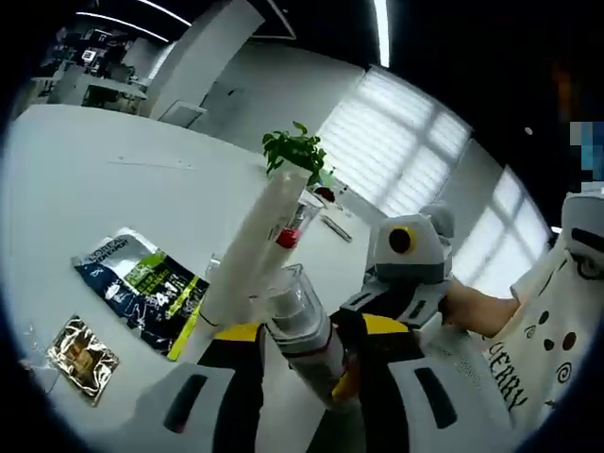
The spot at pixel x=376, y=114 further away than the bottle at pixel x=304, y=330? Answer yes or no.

Yes.

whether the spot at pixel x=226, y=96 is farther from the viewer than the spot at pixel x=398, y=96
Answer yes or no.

Yes.

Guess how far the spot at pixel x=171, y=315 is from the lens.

Approximately 15 centimetres.

